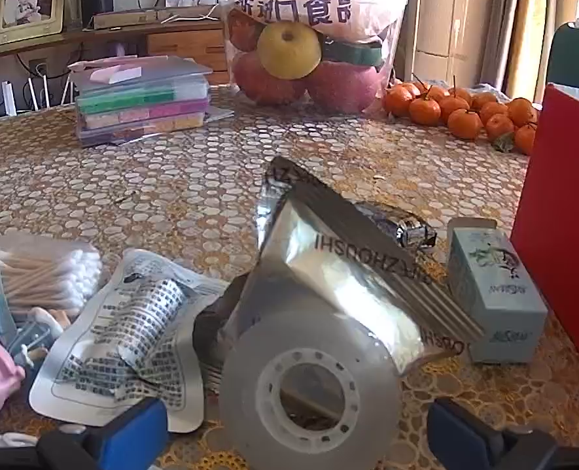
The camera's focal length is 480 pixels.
sensor-to-spot at pixel (473,204) distance (inches) = 13.7
the spot at pixel (311,462) depth value (inches) = 5.6
estimated depth of the spot at pixel (385,46) (inches) = 19.7
farther target (the spot at pixel (501,175), the spot at pixel (6,345)) = spot at pixel (501,175)
the spot at pixel (2,67) observed depth (inches) = 64.3
estimated depth of the spot at pixel (439,215) (inches) = 13.0
